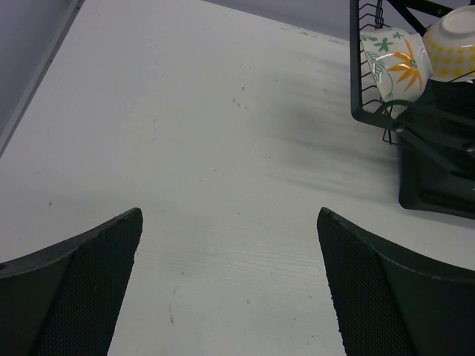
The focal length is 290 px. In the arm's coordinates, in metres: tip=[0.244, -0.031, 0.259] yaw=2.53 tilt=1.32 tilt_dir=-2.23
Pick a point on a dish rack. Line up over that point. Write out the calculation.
Dish rack: at (434, 130)
Spot straight below the gripper: (195, 286)
Error right in the picture ≈ 0.250 m
Error up in the picture ≈ 0.154 m
Picture right, in the arm's axes = (cos(yaw), sin(yaw)) = (cos(2.53), sin(2.53)) = (-0.819, 0.574)
Picture up, in the arm's axes = (-sin(yaw), cos(yaw)) = (-0.574, -0.819)
Move = error right * picture right + error up * picture up = 0.250 * (-0.819, 0.574) + 0.154 * (-0.574, -0.819) = (-0.293, 0.017) m
Goal = tip + move = (0.244, -0.031) + (-0.293, 0.017) = (-0.049, -0.014) m
Distance to move = sqrt((-0.293)^2 + 0.017^2) = 0.293 m
Lined up to begin with (within 0.02 m)? 0.293 >= 0.02, so no
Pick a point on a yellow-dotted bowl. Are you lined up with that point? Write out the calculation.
Yellow-dotted bowl: at (449, 40)
Spot straight below the gripper: (195, 286)
Error right in the picture ≈ 0.312 m
Error up in the picture ≈ 0.303 m
Picture right, in the arm's axes = (cos(yaw), sin(yaw)) = (cos(2.53), sin(2.53)) = (-0.819, 0.574)
Picture up, in the arm's axes = (-sin(yaw), cos(yaw)) = (-0.574, -0.819)
Move = error right * picture right + error up * picture up = 0.312 * (-0.819, 0.574) + 0.303 * (-0.574, -0.819) = (-0.429, -0.069) m
Goal = tip + move = (0.244, -0.031) + (-0.429, -0.069) = (-0.185, -0.100) m
Distance to move = sqrt((-0.429)^2 + (-0.069)^2) = 0.435 m
Lined up (within 0.02 m)? 0.435 >= 0.02, so no
